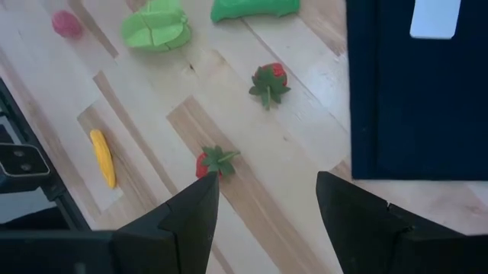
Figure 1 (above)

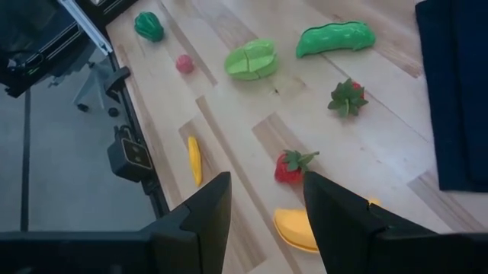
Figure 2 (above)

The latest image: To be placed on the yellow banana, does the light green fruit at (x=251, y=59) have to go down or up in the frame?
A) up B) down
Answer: B) down
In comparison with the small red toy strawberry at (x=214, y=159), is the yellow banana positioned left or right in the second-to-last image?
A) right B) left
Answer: B) left
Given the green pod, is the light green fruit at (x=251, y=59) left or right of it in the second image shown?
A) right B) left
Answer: B) left
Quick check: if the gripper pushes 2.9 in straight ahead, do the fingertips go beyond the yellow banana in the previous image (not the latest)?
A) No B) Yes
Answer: A) No
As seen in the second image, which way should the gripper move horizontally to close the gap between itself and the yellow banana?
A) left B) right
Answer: B) right
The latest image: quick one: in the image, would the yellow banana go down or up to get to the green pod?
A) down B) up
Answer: B) up
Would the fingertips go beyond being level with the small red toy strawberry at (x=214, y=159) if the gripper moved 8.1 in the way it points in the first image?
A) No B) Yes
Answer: B) Yes
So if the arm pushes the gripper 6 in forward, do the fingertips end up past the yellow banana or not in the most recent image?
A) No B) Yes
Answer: B) Yes
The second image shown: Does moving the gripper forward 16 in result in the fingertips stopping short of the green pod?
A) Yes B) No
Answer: B) No
